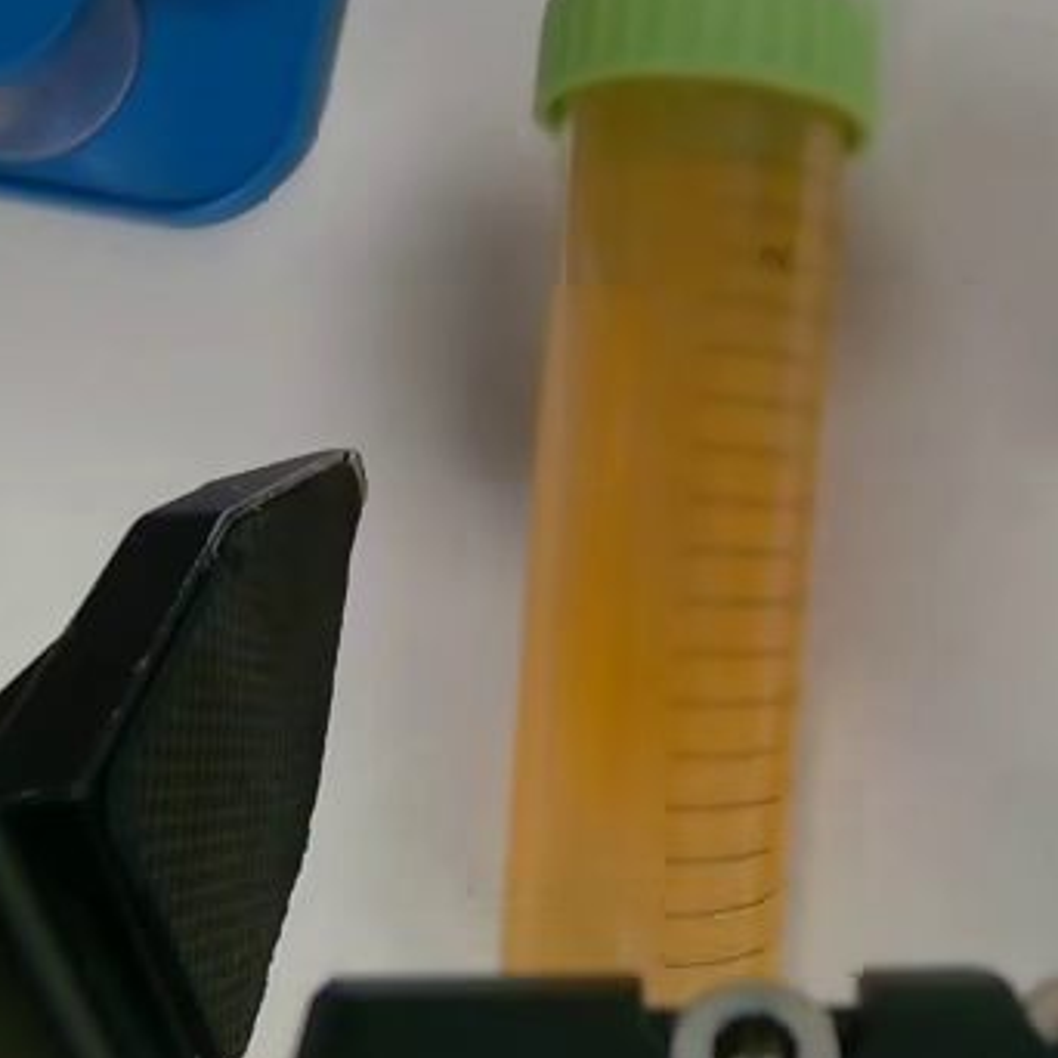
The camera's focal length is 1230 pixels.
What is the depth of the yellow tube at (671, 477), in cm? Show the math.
Physical size ≈ 2.7 cm
Opposite edges: (536, 463), (812, 493)
Size in pixels = √((812 − 536)² + (493 − 463)²) = 278 px
Depth = focal length × physical size ÷ size in pixels = 1230 × 2.7 ÷ 278 = 11.9 cm
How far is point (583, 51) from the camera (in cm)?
12.0
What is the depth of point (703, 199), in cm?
11.6
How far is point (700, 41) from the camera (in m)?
0.114
